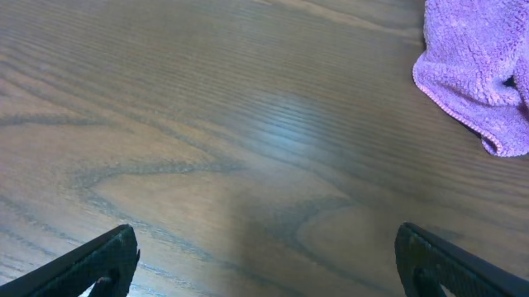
What planar nudge makes the fingers point straight at the purple cloth seen at (474,56)? No need to be exact. Reply in plain English.
=> Needs 18 cm right and 5 cm up to point at the purple cloth seen at (474,56).
If the end effector travels 8 cm straight along where it's pointed, does it stop short of the purple cloth seen at (474,56)?
=> yes
